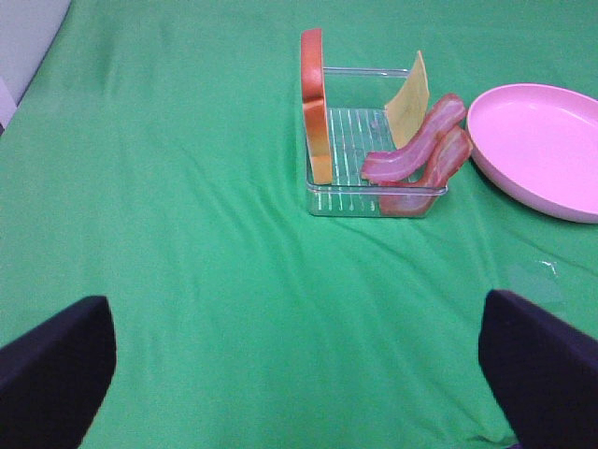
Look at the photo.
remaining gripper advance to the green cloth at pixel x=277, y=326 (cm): 22.1
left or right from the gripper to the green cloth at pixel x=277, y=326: left
